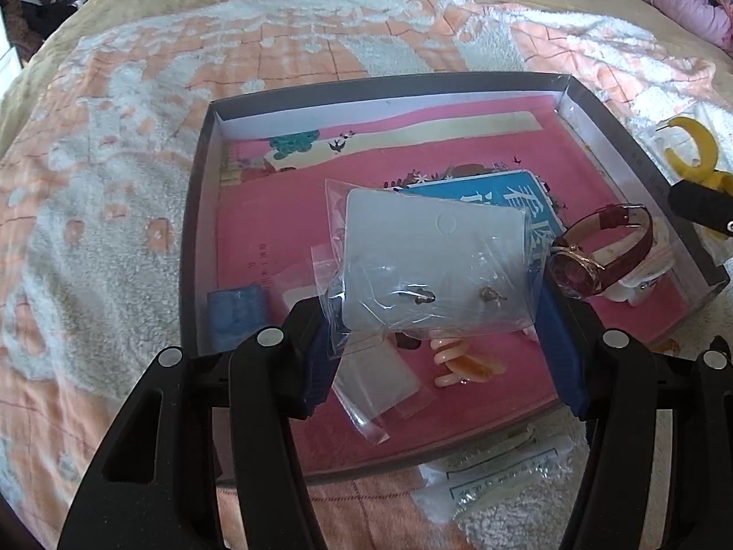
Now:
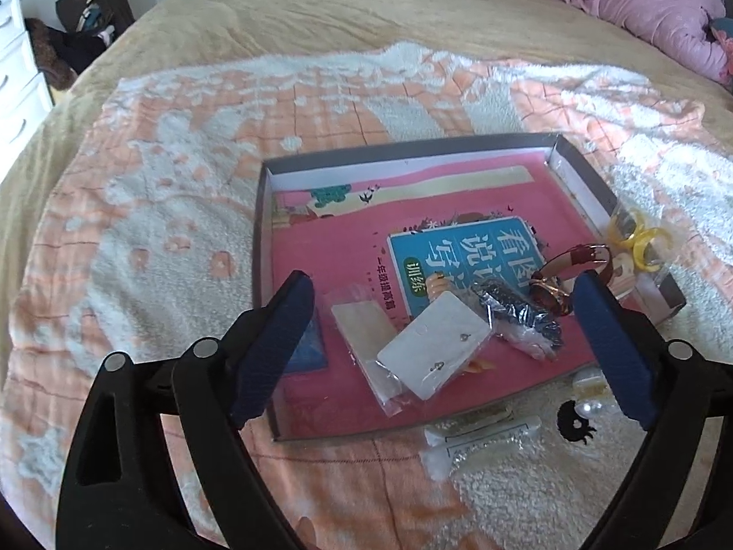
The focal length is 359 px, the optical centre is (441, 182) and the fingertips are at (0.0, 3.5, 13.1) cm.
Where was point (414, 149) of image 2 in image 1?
[397, 85]
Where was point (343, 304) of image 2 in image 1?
[301, 287]
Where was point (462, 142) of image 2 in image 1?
[455, 78]
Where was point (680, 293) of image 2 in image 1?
[715, 268]
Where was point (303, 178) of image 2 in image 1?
[261, 123]
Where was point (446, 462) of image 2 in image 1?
[448, 504]
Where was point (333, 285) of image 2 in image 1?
[291, 259]
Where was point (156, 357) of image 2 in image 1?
[85, 356]
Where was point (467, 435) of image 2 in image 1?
[476, 469]
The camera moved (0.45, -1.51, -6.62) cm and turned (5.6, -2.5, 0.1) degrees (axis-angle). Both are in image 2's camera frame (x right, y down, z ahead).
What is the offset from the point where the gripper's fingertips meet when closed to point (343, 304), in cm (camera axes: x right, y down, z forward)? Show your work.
Match in image 1: (301, 287)
Lens distortion: too large to triangulate
Depth ≈ 22.1 cm
Right of the camera ≈ -6.4 cm
Down from the camera ≈ 8.0 cm
From the fingertips = (right, down, depth) - fingertips = (-6.4, 8.0, 22.1) - (0.0, 3.5, 13.1) = (-6.4, 4.5, 9.0) cm
If I closed now, would that point be between the fingertips? no
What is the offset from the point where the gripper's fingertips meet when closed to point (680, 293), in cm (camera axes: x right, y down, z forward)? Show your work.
Match in image 1: (715, 268)
Lens distortion: too large to triangulate
Depth ≈ 23.4 cm
Right of the camera ≈ 19.4 cm
Down from the camera ≈ 9.0 cm
From the fingertips = (right, down, depth) - fingertips = (19.4, 9.0, 23.4) - (0.0, 3.5, 13.1) = (19.4, 5.5, 10.3) cm
If I closed now, would that point be between the fingertips? no
